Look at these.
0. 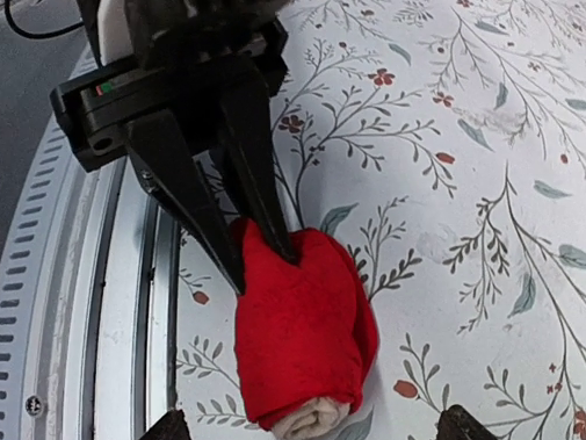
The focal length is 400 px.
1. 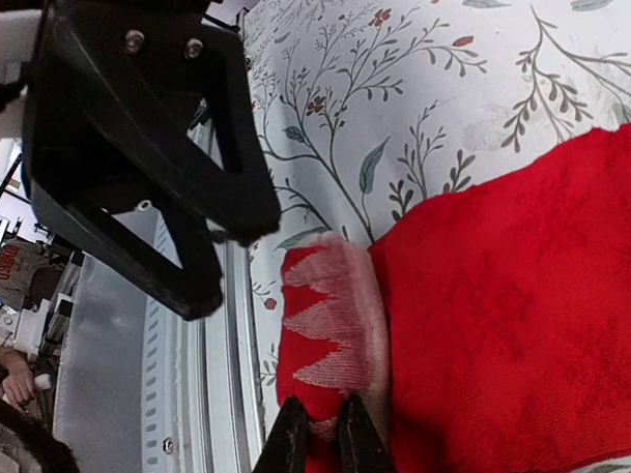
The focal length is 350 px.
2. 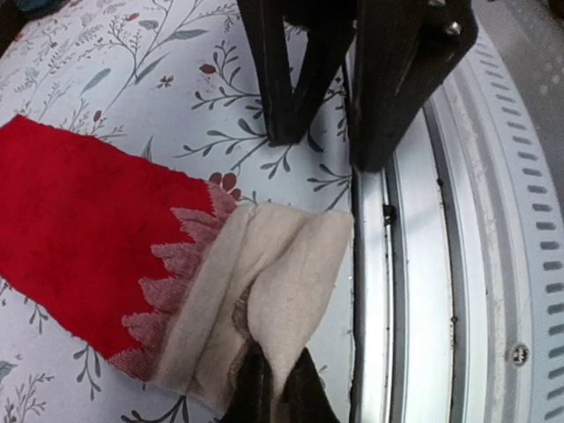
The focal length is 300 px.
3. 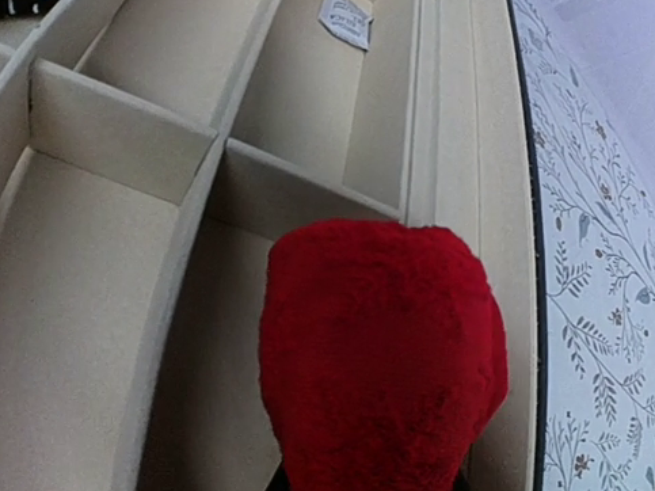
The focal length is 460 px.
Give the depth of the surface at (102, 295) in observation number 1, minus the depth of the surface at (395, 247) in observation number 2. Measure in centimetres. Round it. 27 cm
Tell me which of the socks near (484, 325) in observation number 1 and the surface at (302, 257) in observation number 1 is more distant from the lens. The surface at (302, 257) in observation number 1
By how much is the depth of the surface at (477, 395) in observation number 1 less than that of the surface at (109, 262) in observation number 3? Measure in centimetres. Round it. 7 cm
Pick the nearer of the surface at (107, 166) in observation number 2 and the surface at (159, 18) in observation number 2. The surface at (107, 166) in observation number 2
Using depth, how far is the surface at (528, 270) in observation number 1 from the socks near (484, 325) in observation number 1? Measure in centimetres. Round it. Around 2 cm
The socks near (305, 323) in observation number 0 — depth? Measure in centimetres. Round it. Around 13 cm
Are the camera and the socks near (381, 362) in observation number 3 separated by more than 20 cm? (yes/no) No
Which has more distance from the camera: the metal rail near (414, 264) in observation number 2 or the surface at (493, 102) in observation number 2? The surface at (493, 102) in observation number 2
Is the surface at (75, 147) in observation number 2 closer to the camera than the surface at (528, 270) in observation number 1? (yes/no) No
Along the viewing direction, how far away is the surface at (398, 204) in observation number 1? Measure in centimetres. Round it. Around 13 cm
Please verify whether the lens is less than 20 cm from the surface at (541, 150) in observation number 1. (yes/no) Yes
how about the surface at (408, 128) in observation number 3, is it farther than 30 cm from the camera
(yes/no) No
